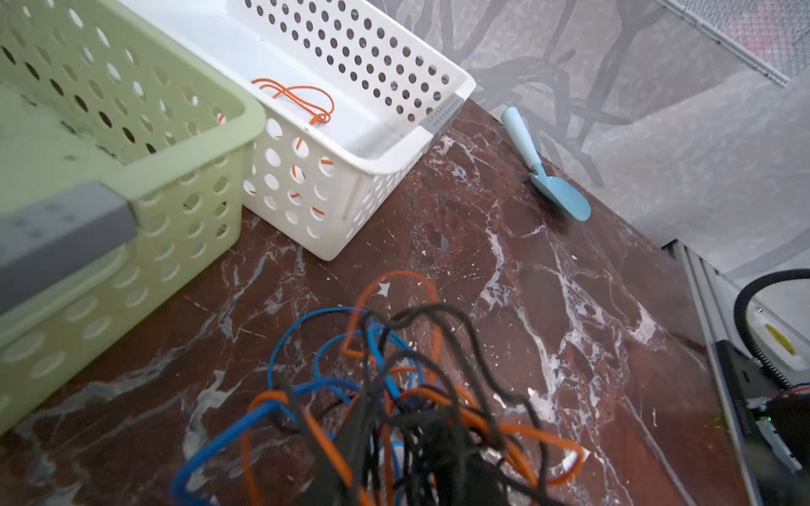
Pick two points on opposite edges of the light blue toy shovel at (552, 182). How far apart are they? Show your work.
Physical size ≈ 19.7 cm
Edge pixels: (501, 116), (582, 221)
Size in the image = √((582 − 501)² + (221 − 116)²) = 133 px
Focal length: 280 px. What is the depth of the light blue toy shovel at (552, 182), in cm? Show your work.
Distance = focal length × physical size ÷ size in the image = 280 × 19.7 ÷ 133 = 41.5 cm
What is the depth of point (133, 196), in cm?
7.7
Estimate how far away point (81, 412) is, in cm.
10.7
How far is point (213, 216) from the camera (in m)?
0.133
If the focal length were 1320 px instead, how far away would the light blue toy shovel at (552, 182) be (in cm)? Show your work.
Distance = focal length × physical size ÷ size in the image = 1320 × 19.7 ÷ 133 = 195.5 cm
